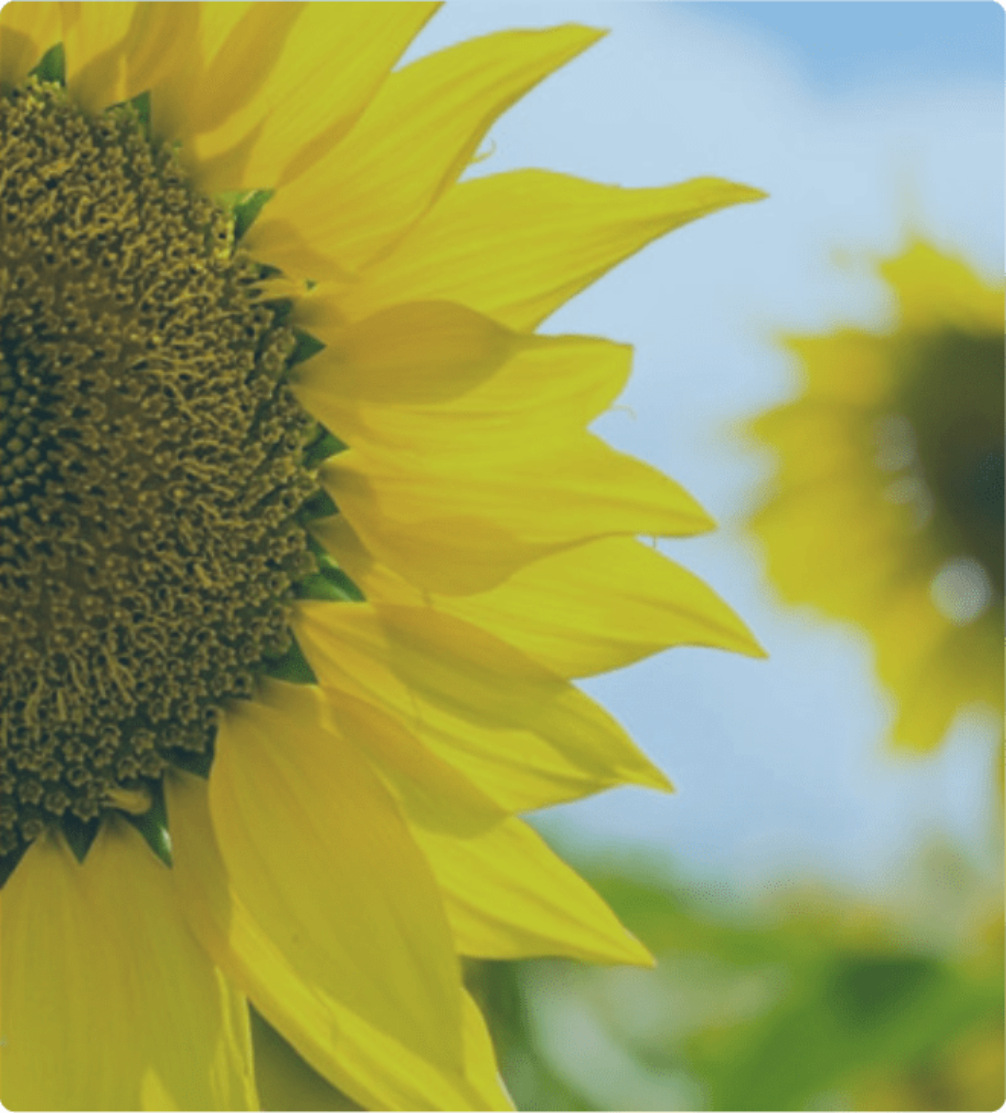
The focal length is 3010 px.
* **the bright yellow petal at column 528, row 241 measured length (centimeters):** 7
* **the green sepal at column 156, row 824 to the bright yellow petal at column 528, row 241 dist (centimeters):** 13
